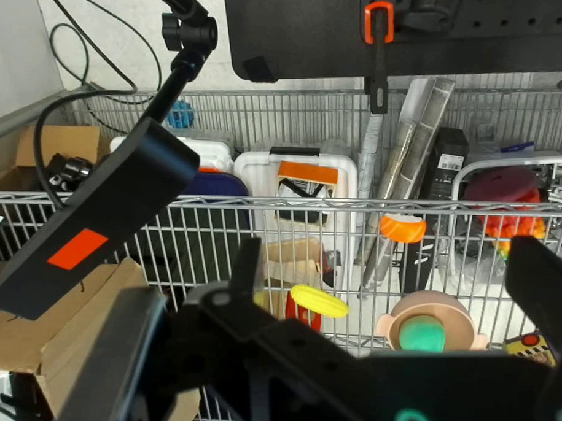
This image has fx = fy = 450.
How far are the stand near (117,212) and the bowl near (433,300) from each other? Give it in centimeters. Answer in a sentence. The real-world distance between the stand near (117,212) and the bowl near (433,300) is approximately 50.5 cm.
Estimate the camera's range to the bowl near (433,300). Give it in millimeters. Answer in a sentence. The bowl near (433,300) lies at roughly 628 mm from the camera.
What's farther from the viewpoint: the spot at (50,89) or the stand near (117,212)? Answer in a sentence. Of the two, the spot at (50,89) and the stand near (117,212), the farther is the spot at (50,89).
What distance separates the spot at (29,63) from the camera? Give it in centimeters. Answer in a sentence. In camera coordinates, the spot at (29,63) has a depth of 129.1 cm.
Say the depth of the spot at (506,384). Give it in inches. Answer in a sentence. The spot at (506,384) has a depth from the camera of 3.5 in.
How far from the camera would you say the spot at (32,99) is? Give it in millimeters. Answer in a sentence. The camera sees the spot at (32,99) at a depth of 1304 mm.
